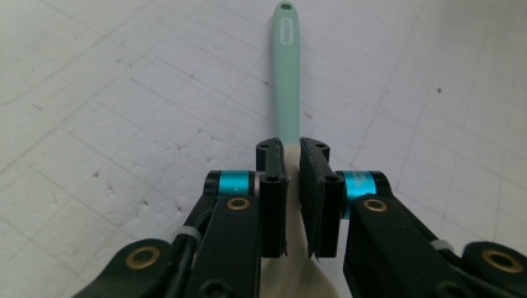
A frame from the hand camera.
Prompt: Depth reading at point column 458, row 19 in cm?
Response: ~20.0 centimeters

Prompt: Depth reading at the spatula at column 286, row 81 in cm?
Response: ~13.9 centimeters

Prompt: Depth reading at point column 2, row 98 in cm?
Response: ~12.6 centimeters

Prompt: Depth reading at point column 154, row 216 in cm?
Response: ~11.0 centimeters

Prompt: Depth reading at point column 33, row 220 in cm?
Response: ~10.4 centimeters

